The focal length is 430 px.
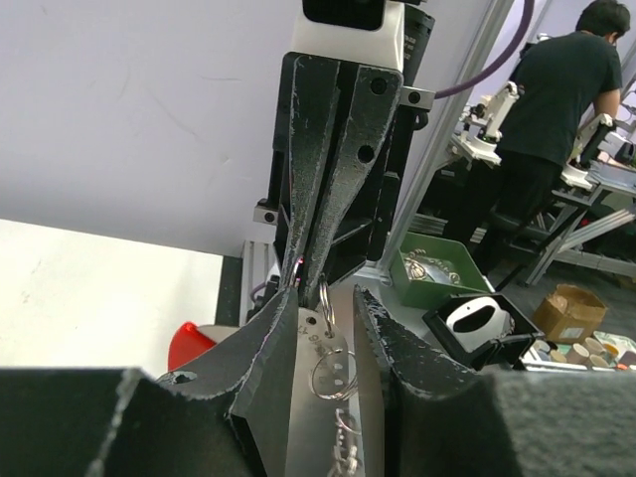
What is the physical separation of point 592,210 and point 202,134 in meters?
3.111

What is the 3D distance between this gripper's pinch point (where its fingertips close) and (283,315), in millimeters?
38

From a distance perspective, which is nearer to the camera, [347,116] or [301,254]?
[301,254]

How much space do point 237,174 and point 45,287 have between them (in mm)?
354

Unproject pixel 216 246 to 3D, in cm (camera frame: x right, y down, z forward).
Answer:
(-20.6, 1.7, 88.1)

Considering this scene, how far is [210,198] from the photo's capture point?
82.2 centimetres

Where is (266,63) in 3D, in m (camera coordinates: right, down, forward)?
(-0.083, -0.286, 0.708)

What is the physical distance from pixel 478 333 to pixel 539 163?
52.89 inches

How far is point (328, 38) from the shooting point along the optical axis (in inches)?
8.20

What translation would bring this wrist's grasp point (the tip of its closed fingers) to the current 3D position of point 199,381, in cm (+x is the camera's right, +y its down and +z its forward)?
(-2.3, 0.4, -7.7)

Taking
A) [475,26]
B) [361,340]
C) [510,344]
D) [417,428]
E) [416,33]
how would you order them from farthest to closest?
1. [510,344]
2. [475,26]
3. [416,33]
4. [361,340]
5. [417,428]

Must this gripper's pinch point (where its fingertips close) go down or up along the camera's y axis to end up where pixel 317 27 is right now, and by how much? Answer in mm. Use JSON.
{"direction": "up", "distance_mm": 121}

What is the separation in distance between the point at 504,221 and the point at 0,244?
1902 mm

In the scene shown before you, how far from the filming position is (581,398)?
31 millimetres

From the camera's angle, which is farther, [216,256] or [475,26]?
[216,256]

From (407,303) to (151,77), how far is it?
610mm

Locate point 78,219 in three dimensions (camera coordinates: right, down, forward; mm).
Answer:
(-443, -36, 807)

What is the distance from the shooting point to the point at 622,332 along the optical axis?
2816mm

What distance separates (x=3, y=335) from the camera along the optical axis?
55.2cm

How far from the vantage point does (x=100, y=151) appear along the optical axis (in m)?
0.746

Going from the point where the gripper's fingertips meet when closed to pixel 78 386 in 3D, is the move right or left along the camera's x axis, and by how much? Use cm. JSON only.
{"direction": "left", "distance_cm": 2.2}

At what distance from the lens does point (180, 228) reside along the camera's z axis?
0.847m

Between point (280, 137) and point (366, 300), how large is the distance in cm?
13.1

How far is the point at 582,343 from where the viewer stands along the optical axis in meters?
2.465

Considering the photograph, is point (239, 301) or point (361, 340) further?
point (239, 301)

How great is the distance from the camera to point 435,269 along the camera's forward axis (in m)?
0.983

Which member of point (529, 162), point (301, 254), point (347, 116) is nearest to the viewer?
point (301, 254)
